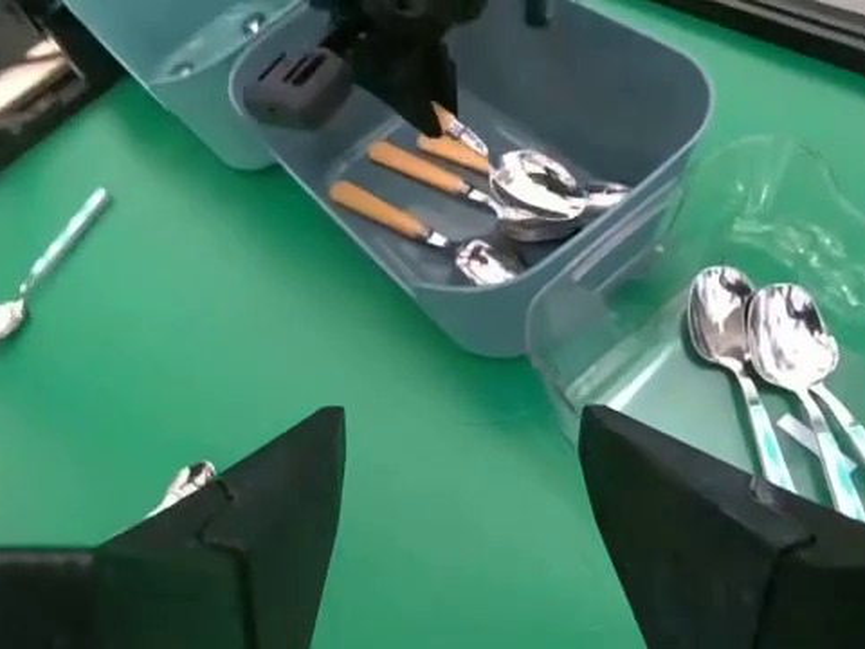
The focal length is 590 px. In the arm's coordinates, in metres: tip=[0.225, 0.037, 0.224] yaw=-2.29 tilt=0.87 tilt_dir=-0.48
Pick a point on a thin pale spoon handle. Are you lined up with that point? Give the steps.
Thin pale spoon handle: at (772, 453)
Spot straight below the gripper: (541, 556)
Error right in the image ≈ 0.121 m
Error up in the image ≈ 0.045 m
Image right, in the arm's axes = (cos(yaw), sin(yaw)) = (cos(-2.29), sin(-2.29)) = (-0.659, -0.752)
Image up, in the arm's axes = (-sin(yaw), cos(yaw)) = (0.752, -0.659)
Move = error right * image right + error up * image up = 0.121 * (-0.659, -0.752) + 0.045 * (0.752, -0.659) = (-0.046, -0.121) m
New position = tip + move = (0.225, 0.037) + (-0.046, -0.121) = (0.179, -0.084) m
Distance to move = sqrt((-0.046)^2 + (-0.121)^2) = 0.129 m
Lined up (within 0.02 m)? 0.129 >= 0.02, so no
